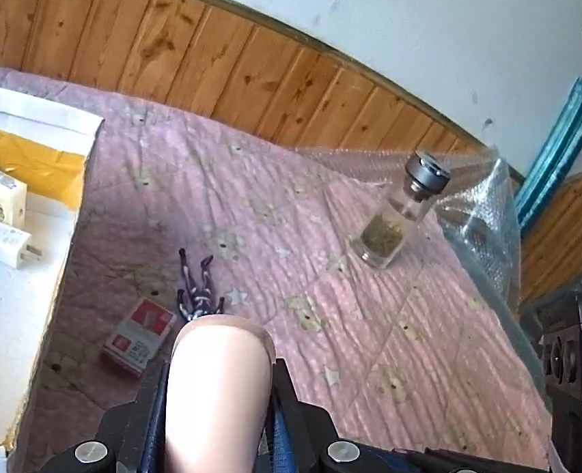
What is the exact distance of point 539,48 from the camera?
32.87 inches

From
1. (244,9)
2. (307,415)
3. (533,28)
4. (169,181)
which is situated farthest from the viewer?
(533,28)

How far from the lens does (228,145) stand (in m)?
0.715

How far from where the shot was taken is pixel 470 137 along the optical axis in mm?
954

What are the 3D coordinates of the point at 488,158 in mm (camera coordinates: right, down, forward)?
(509, -199, 980)

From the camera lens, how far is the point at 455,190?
3.311 feet

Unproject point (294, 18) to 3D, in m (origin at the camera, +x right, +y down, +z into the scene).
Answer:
(0.020, -0.387, 0.681)

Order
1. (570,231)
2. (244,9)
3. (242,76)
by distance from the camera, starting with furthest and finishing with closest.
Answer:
(570,231), (242,76), (244,9)

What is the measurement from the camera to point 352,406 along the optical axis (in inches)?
15.60

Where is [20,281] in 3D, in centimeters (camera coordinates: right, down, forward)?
(-22.1, 3.5, 29.5)

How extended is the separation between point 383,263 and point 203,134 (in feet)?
1.205

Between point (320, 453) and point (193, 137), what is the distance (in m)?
0.648

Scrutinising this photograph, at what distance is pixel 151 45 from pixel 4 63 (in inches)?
10.39

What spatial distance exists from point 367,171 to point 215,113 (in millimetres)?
358

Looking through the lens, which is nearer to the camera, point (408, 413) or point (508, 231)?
point (408, 413)

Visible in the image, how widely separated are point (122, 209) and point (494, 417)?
564 mm

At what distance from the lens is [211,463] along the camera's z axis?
81 millimetres

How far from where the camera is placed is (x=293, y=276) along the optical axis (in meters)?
0.515

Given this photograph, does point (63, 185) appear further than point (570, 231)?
No

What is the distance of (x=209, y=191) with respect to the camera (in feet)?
1.843

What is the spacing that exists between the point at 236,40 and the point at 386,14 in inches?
11.63

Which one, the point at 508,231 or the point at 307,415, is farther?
the point at 508,231

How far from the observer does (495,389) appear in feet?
1.877
